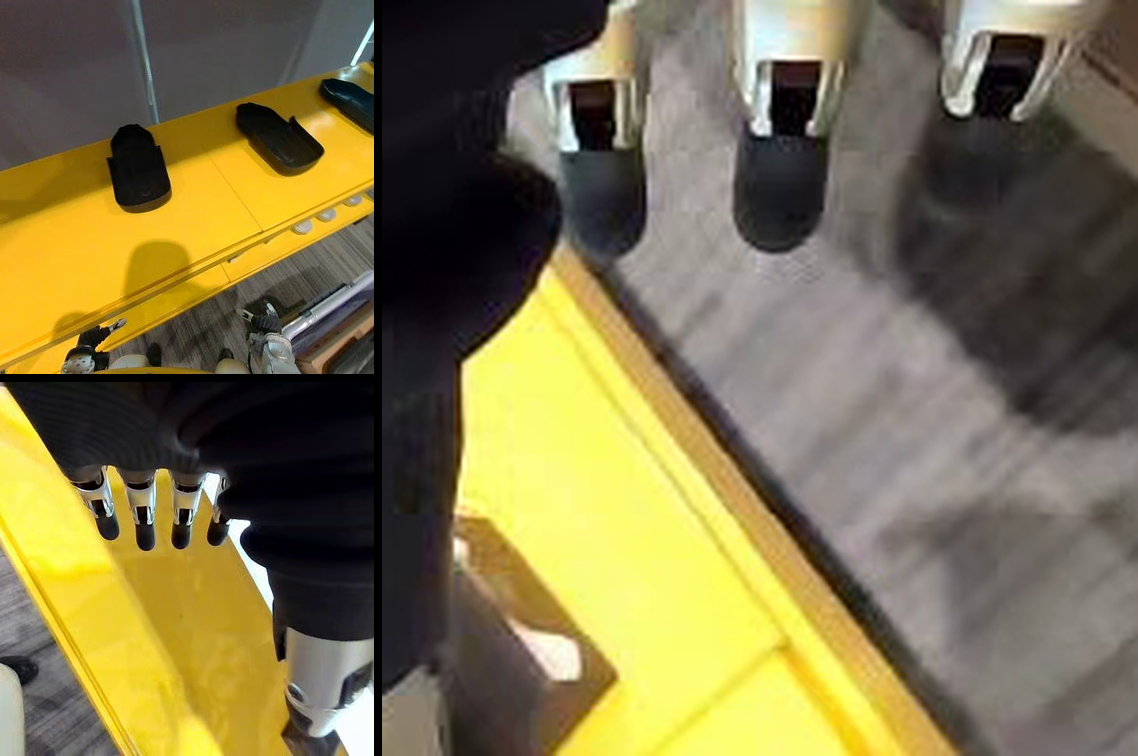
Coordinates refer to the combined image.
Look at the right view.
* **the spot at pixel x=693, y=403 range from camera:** 0.748 m
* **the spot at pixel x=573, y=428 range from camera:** 0.525 m
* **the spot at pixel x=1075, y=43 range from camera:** 0.146 m
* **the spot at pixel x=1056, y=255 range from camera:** 0.664 m
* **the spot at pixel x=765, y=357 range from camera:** 0.729 m
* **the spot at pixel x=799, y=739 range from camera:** 0.452 m
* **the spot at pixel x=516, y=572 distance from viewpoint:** 0.521 m
